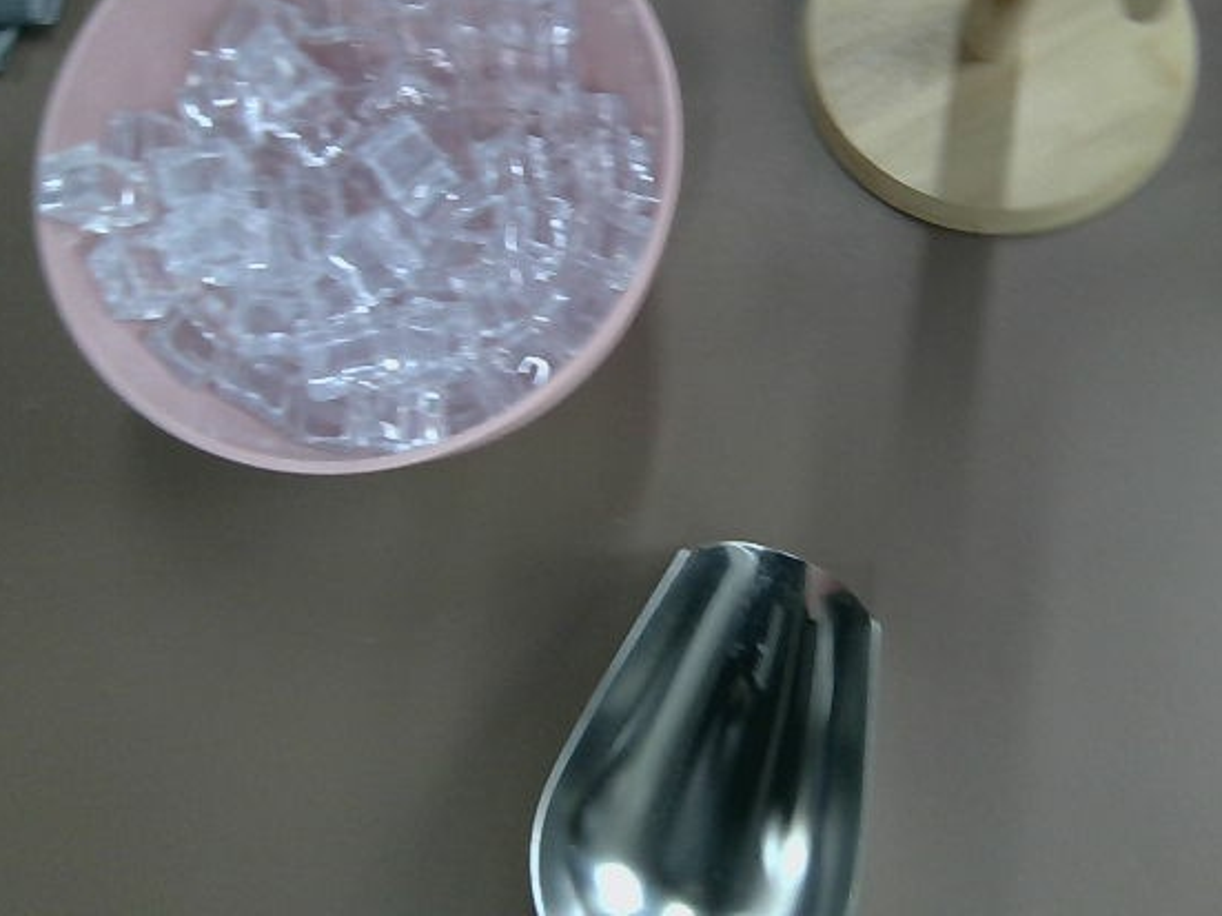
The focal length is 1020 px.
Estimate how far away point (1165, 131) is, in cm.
38.2
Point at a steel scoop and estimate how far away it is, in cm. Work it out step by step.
Pixel: (706, 784)
Edges: (578, 723), (865, 750)
Span in the image = √((865 − 578)² + (750 − 723)²) = 288 px
Real span ≈ 9.0 cm
Distance from the camera = focal length × real span ÷ span in the image = 1020 × 9.0 ÷ 288 = 31.9 cm
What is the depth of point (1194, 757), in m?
0.346
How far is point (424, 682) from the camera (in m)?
0.370
